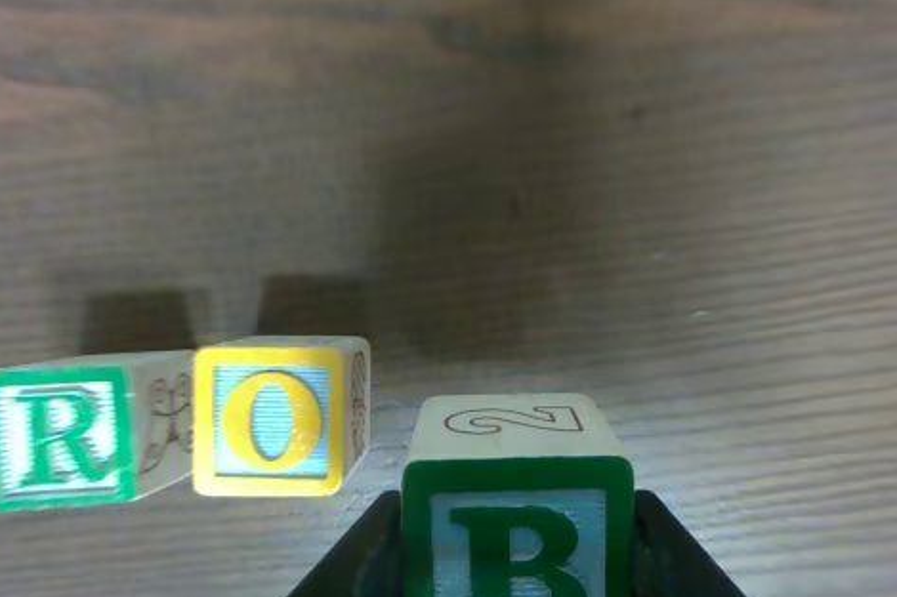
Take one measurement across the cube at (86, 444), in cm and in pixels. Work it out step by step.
Real size ≈ 2.9 cm
Endpoints: (81, 358), (91, 504)
Apparent size = √((91 - 81)² + (504 - 358)²) = 146 px
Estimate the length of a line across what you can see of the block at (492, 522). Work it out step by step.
Real size ≈ 2.9 cm
Endpoints: (403, 522), (630, 522)
Apparent size = 630 - 403 = 227 px
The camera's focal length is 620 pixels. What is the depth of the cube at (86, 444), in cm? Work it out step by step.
Distance = focal length · real size / apparent size = 620 · 2.9 / 146 = 12.3 cm
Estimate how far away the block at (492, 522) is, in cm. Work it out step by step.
Distance = focal length · real size / apparent size = 620 · 2.9 / 227 = 7.9 cm
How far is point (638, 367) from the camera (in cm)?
15.5
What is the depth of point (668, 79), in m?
0.153
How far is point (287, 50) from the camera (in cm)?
15.0
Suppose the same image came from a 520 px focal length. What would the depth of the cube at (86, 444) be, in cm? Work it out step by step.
Distance = focal length · real size / apparent size = 520 · 2.9 / 146 = 10.3 cm
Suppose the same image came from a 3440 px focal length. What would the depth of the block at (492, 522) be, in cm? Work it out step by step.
Distance = focal length · real size / apparent size = 3440 · 2.9 / 227 = 43.9 cm
